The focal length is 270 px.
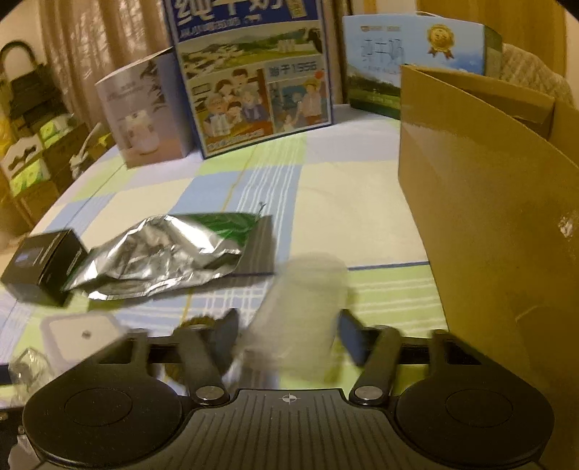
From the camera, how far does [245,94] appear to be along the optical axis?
335 mm

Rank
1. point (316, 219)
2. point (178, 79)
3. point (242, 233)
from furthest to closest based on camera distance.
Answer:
point (178, 79) > point (316, 219) > point (242, 233)

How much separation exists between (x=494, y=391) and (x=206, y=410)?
7.0cm

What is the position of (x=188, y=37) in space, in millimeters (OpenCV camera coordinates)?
(-129, -275, 251)

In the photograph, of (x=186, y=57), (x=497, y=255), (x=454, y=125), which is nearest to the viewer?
(x=497, y=255)

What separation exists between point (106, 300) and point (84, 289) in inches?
0.89

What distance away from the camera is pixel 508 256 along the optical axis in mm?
78

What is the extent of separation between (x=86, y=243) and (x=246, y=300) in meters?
0.247

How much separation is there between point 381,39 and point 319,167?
11.18 inches

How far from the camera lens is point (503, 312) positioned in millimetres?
81

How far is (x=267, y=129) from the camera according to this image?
0.381m

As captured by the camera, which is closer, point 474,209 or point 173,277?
point 474,209

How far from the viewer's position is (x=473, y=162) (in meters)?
0.100

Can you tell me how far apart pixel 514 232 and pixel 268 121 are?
0.371m

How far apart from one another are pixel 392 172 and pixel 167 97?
0.332 m

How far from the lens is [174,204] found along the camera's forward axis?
0.974ft

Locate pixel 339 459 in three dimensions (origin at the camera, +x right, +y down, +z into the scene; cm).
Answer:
(0.9, 3.8, 3.8)

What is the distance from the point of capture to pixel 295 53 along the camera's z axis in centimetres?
31.5

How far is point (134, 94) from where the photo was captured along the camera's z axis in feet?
1.035

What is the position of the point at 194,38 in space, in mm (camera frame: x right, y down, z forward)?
(-123, -275, 255)

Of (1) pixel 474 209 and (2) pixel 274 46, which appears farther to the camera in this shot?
(2) pixel 274 46

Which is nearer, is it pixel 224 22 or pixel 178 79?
pixel 224 22

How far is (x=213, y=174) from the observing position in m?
0.336
